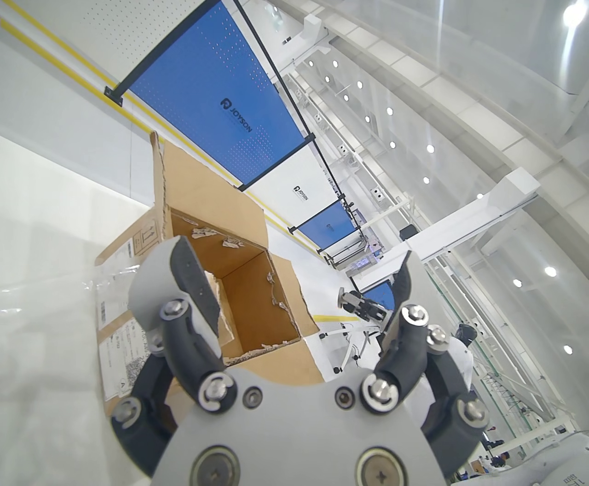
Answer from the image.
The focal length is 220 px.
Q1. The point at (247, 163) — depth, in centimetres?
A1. around 252.4 centimetres

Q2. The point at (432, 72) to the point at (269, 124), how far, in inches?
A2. around 321.1 inches

